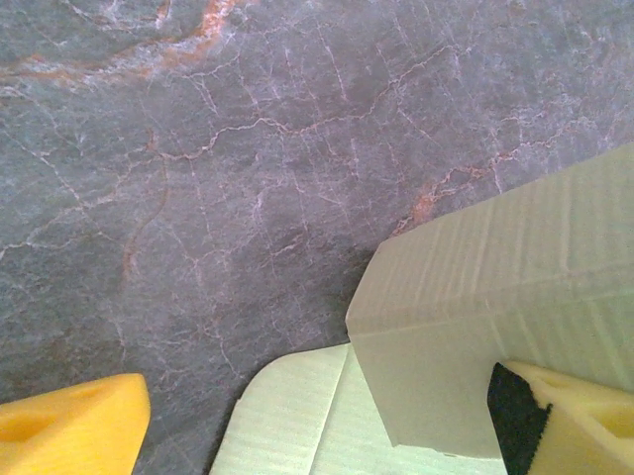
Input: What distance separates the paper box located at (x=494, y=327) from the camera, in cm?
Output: Close to 9 cm.
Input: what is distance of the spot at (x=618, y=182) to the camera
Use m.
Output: 0.09 m.
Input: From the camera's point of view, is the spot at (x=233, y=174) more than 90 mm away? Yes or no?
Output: yes
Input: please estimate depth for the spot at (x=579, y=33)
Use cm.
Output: Roughly 27 cm.
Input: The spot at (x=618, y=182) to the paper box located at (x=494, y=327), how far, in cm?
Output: I get 4 cm.
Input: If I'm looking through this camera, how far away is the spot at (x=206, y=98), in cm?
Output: It's 13 cm away.
